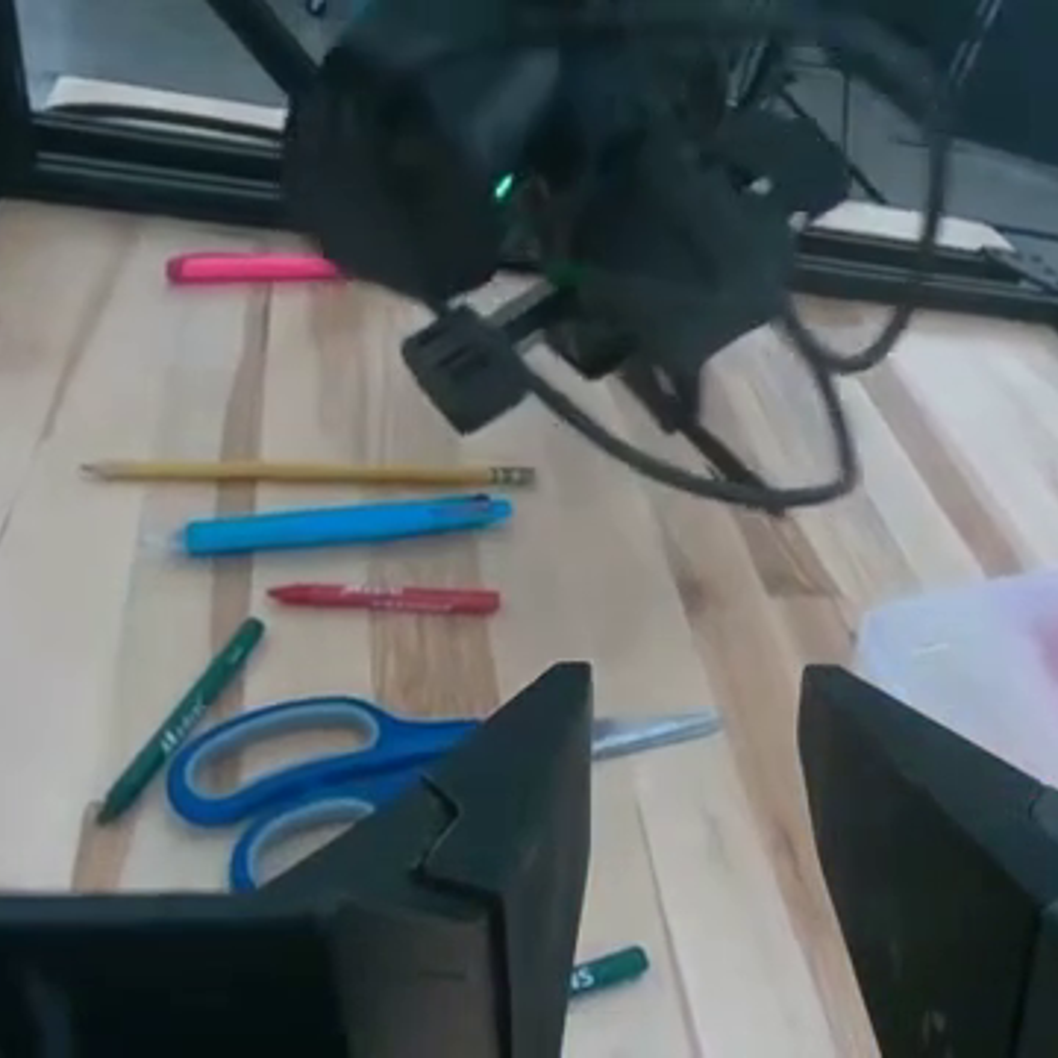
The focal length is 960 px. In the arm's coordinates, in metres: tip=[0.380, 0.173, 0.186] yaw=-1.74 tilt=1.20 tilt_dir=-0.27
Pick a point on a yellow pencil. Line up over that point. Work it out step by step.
Yellow pencil: at (301, 471)
Spot straight below the gripper: below the picture
Gap right in the picture ≈ -0.096 m
Gap up in the picture ≈ 0.255 m
Picture right, in the arm's axes = (cos(yaw), sin(yaw)) = (cos(-1.74), sin(-1.74)) = (-0.168, -0.986)
Picture up, in the arm's axes = (-sin(yaw), cos(yaw)) = (0.986, -0.168)
Move = gap right · picture right + gap up · picture up = -0.096 · (-0.168, -0.986) + 0.255 · (0.986, -0.168) = (0.268, 0.052) m
New position = tip + move = (0.380, 0.173) + (0.268, 0.052) = (0.648, 0.225) m
Length of the move = √(0.268² + 0.052²) = 0.273 m
Lined up to begin with (within 0.02 m)? 0.273 ≥ 0.02, so no
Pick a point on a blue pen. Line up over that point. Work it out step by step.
Blue pen: at (348, 527)
Spot straight below the gripper: below the picture
Gap right in the picture ≈ -0.070 m
Gap up in the picture ≈ 0.220 m
Picture right, in the arm's axes = (cos(yaw), sin(yaw)) = (cos(-1.74), sin(-1.74)) = (-0.168, -0.986)
Picture up, in the arm's axes = (-sin(yaw), cos(yaw)) = (0.986, -0.168)
Move = gap right · picture right + gap up · picture up = -0.070 · (-0.168, -0.986) + 0.220 · (0.986, -0.168) = (0.229, 0.032) m
New position = tip + move = (0.380, 0.173) + (0.229, 0.032) = (0.609, 0.205) m
Length of the move = √(0.229² + 0.032²) = 0.231 m
Lined up to begin with (within 0.02 m)? 0.231 ≥ 0.02, so no
